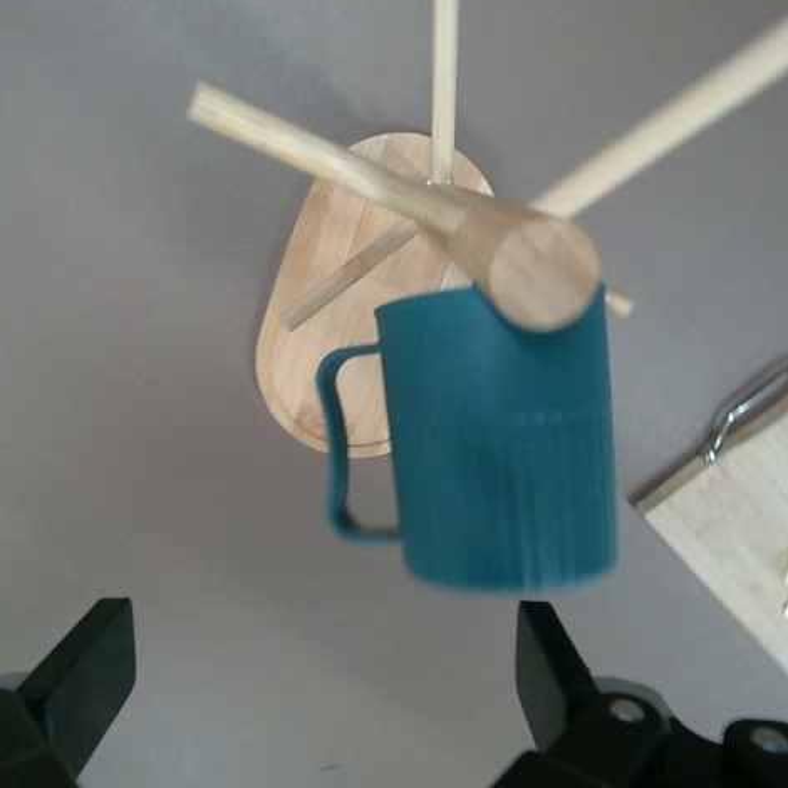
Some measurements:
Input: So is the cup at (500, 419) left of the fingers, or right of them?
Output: Right
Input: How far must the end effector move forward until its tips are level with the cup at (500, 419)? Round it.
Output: 3 centimeters
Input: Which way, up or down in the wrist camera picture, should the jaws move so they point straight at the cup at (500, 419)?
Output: Up
